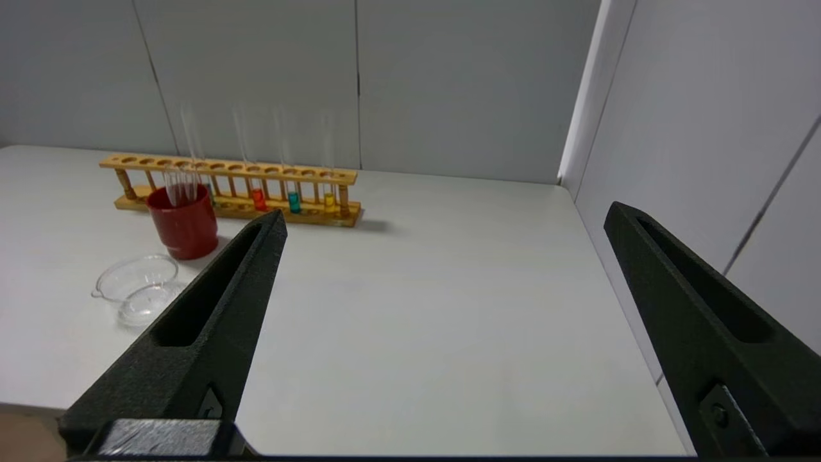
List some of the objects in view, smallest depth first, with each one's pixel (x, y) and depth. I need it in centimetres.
- clear glass dish: [141, 288], 54.9 cm
- red cup: [188, 231], 57.4 cm
- glass test tube: [254, 191], 67.7 cm
- wooden test tube rack: [230, 181], 69.4 cm
- glass test tube: [326, 118], 81.3 cm
- glass test tube: [279, 114], 81.8 cm
- glass test tube: [188, 117], 83.8 cm

